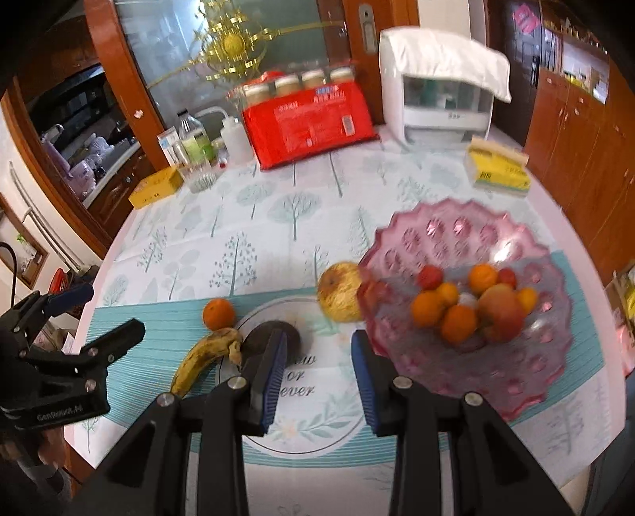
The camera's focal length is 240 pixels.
### Along the camera's viewing axis, how much farther is the spot at pixel (314, 180) than the spot at pixel (499, 293)? Measure in inches.
10.1 in

### Along the camera's viewing axis, how much farther is the spot at pixel (438, 179) than the spot at pixel (395, 407)? Measure in inches.
13.6 in

### Along the camera's viewing axis, how much farther is the spot at pixel (368, 192) than the spot at pixel (191, 394)? Measure in inches.
6.3 in

### How far from the spot at pixel (499, 293) is the spot at pixel (368, 192)? Measure in inches.
11.4 in

### What is the direct line distance between the spot at pixel (191, 394) and the spot at pixel (314, 180)? Measure in inches.
17.2 in

### The spot at pixel (318, 87): more than 10 in from the lens or not?
yes

### Find the real distance, not the image one, between the spot at pixel (395, 407) and the spot at pixel (318, 87). Measure in inches.
22.4 in

